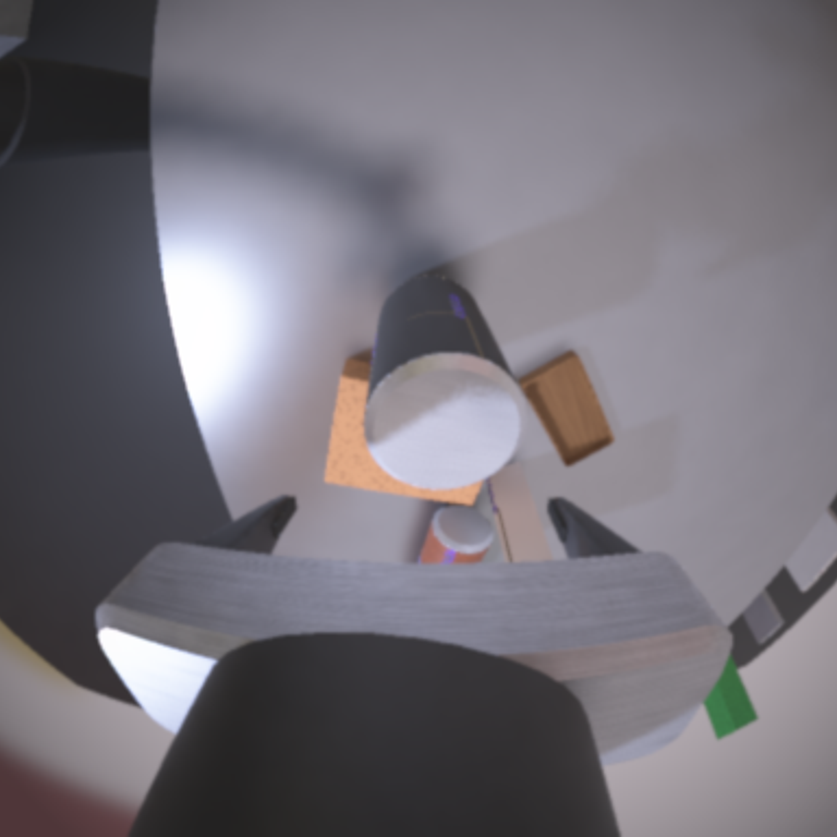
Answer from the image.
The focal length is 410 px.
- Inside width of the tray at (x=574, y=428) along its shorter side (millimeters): 44
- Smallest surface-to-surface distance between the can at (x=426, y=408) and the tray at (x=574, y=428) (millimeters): 44
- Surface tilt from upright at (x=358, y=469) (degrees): 90
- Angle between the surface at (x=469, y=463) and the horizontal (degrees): 0
